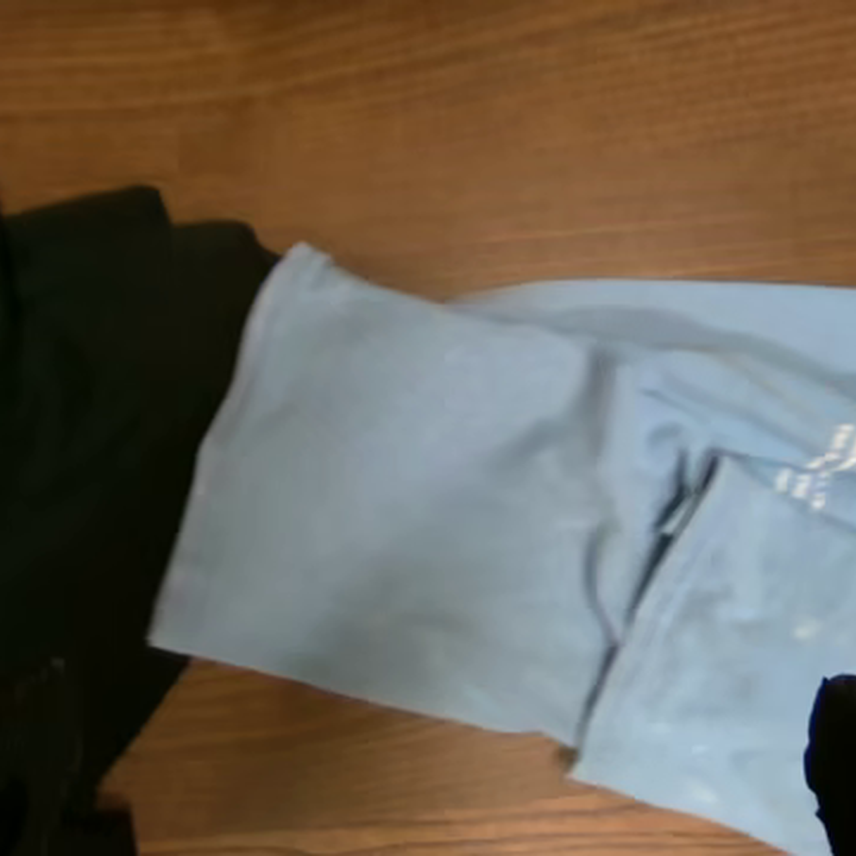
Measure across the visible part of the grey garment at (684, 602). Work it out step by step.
True size ~ 23.7 cm
Endpoints: (639, 795), (760, 286)
Size in the image = sqrt((760 - 639)**2 + (795 - 286)**2) = 523 px
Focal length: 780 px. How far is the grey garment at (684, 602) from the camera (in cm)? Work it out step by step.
Distance from the camera = focal length * true size / size in the image = 780 * 23.7 / 523 = 35.3 cm
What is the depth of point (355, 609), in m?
0.344
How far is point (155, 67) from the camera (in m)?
0.357
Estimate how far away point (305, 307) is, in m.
0.351
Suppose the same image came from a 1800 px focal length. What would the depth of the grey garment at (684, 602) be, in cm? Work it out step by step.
Distance from the camera = focal length * true size / size in the image = 1800 * 23.7 / 523 = 81.6 cm
